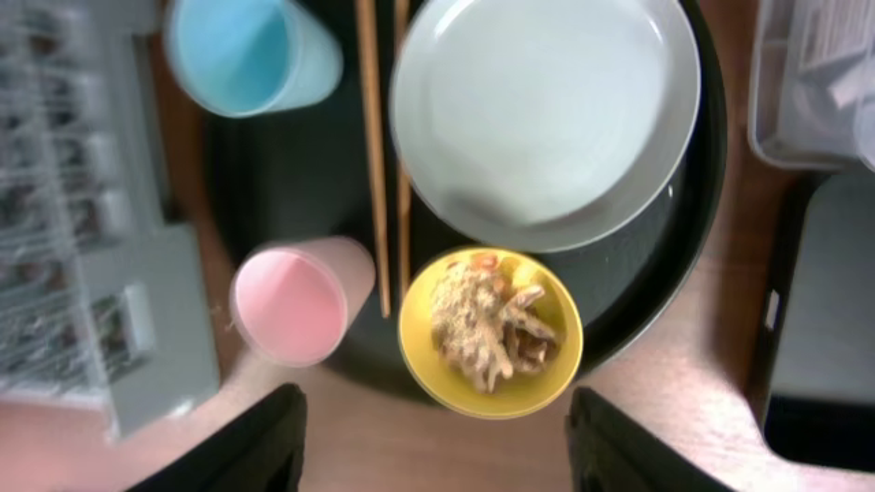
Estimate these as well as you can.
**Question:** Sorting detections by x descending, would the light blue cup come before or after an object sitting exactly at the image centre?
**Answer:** After.

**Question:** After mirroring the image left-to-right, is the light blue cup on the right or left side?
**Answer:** Right.

